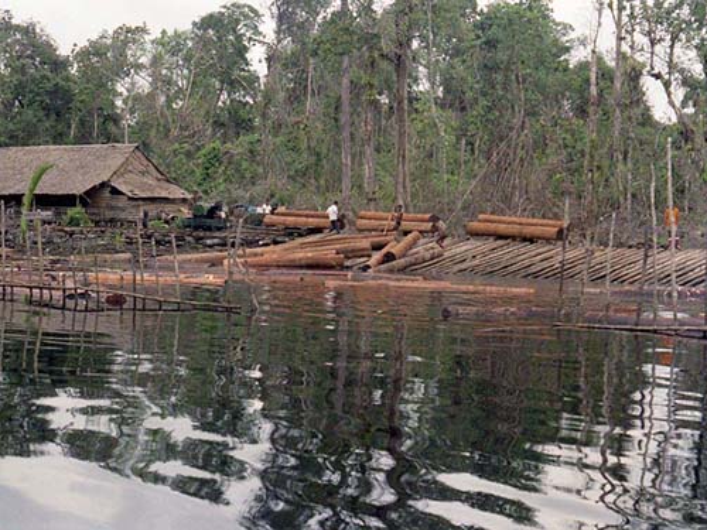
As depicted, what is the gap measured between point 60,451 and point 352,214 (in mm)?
30638

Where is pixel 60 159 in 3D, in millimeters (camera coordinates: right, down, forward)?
(-11656, -4213, 44444)

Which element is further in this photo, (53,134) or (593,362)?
(53,134)

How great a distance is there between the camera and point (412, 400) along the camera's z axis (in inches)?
370

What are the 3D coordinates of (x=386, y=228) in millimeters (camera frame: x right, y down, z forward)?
(950, -1052, 32180)

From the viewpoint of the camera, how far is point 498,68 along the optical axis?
4480 centimetres

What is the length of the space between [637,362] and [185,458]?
6970 mm

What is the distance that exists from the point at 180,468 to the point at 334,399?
2.69m

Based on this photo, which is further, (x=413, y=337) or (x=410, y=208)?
(x=410, y=208)

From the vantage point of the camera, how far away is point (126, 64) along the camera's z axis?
57509 mm

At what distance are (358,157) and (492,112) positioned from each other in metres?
7.18

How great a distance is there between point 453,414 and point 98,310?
862cm

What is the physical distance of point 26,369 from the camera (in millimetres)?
10499

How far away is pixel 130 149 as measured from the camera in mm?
43594

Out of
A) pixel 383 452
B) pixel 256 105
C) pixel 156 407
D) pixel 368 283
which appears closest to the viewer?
pixel 383 452

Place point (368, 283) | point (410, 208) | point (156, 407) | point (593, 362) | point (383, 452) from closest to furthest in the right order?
point (383, 452), point (156, 407), point (593, 362), point (368, 283), point (410, 208)

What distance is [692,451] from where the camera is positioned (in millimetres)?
7854

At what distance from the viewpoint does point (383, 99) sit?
48377mm

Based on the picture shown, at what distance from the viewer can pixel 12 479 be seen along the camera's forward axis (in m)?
6.42

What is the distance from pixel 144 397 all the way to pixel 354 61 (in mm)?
35904

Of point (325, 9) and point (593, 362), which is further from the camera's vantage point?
point (325, 9)

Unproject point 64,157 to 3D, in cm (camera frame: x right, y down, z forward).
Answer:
(-1150, -427, 4448)

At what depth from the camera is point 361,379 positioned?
10.5 meters
